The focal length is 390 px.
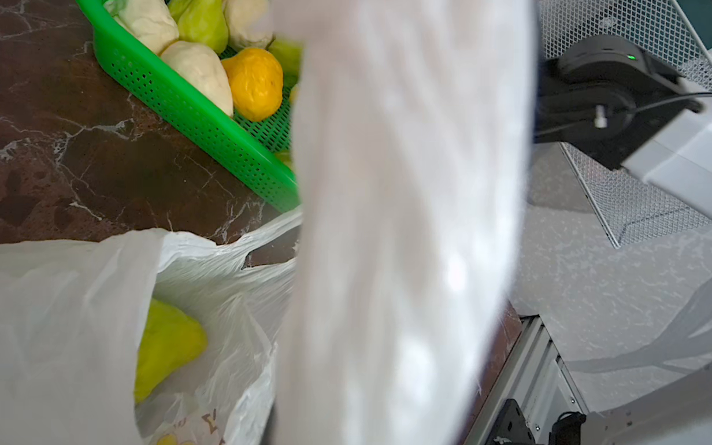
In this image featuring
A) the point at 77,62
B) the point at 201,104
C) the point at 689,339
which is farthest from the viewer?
the point at 689,339

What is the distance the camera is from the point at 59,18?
12.95 inches

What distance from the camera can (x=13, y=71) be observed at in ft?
0.96

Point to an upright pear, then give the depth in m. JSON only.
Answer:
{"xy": [202, 14], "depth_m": 0.371}

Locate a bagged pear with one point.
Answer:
[170, 344]

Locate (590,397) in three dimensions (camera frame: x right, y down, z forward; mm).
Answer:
(430, 298, 834)

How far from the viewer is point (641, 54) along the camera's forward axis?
0.926 ft

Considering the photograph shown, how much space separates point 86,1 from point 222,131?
0.14 meters

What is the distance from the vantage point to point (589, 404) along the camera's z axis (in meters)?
0.84

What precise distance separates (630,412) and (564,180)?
15.07 inches

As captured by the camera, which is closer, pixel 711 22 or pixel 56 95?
pixel 56 95

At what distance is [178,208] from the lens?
36.7 centimetres

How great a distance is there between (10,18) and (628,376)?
1.01 m

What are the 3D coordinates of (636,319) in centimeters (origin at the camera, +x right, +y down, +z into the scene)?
(46.3, 14.6, 74.5)

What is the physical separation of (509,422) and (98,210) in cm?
61.0

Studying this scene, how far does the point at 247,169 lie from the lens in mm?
382

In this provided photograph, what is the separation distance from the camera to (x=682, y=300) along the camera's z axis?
2.298ft

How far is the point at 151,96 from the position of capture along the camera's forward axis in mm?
340

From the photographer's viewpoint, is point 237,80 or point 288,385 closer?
point 288,385
